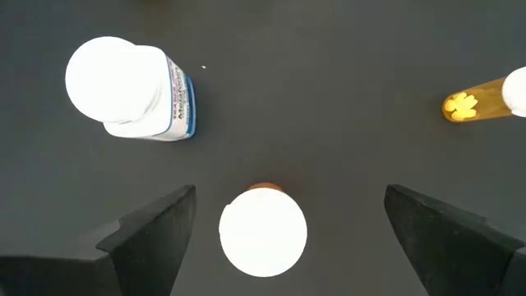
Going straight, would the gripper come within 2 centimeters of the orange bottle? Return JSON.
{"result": false}
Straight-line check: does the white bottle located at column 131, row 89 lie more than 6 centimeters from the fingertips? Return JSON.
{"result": true}
